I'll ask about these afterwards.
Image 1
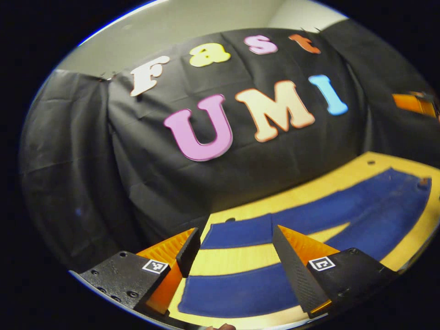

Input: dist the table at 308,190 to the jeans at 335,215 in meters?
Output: 0.280
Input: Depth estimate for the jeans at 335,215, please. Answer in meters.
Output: 0.349
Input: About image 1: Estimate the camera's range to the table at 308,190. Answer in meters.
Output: 0.619
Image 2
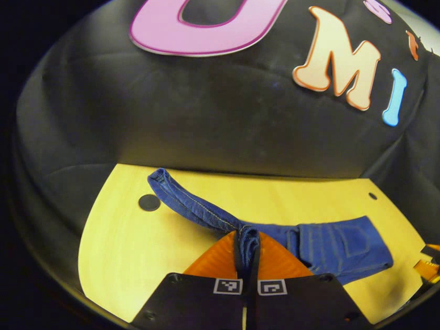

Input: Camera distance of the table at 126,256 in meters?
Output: 0.228
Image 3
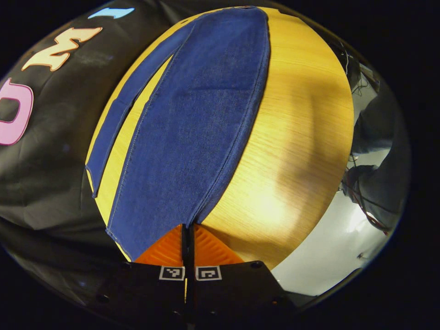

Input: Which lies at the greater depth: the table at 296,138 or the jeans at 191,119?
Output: jeans
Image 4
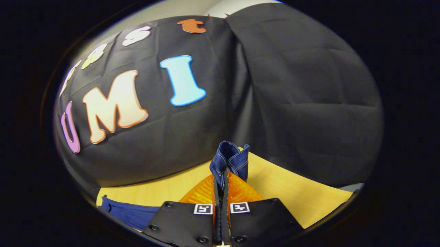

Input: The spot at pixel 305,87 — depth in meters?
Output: 0.455
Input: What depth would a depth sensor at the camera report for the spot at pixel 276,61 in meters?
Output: 0.501
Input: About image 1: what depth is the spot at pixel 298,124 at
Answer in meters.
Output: 0.587
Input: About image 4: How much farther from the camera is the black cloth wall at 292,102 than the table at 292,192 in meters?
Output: 0.312
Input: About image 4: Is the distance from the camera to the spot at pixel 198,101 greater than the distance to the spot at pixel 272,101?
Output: No
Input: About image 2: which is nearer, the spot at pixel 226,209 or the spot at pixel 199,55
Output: spot at pixel 199,55
